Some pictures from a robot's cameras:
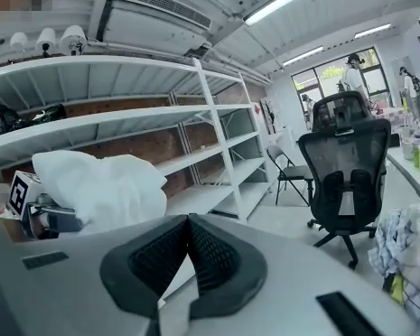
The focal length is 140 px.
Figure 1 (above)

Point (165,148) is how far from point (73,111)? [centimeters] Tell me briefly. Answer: I get 106.5 cm.
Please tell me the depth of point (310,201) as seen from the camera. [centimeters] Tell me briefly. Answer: 103.2 cm, roughly.
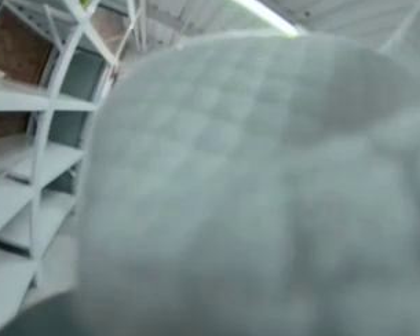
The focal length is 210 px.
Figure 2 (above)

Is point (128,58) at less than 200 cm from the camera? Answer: No.
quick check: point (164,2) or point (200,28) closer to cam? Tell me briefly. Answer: Point (164,2) is closer.
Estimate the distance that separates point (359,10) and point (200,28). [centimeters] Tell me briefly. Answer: About 287.1 cm apart.
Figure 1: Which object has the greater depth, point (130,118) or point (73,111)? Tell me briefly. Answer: Probably point (73,111).
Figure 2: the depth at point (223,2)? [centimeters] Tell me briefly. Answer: Approximately 242.3 cm.
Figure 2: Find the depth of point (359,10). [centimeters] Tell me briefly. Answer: Somewhere near 141.0 cm.
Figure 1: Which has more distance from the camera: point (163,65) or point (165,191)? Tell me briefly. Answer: Point (165,191) sits farther back.
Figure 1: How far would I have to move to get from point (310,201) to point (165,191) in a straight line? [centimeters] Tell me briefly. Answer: They're about 143.8 cm apart.
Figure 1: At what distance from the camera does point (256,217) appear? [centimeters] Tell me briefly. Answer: It's about 172.0 cm away.
